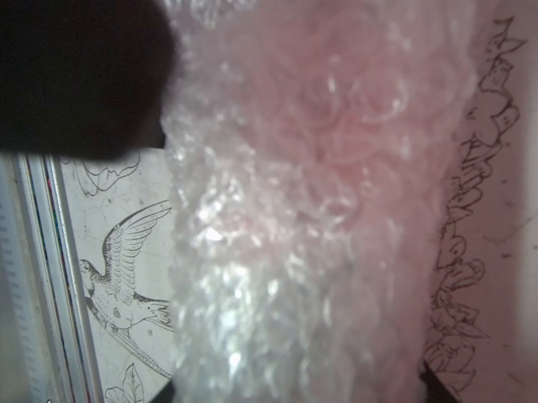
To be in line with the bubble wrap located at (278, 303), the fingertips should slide 0.6 centimeters left.
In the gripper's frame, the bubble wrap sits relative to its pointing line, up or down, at 4.0 centimeters up.
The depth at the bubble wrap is 5.6 centimeters.
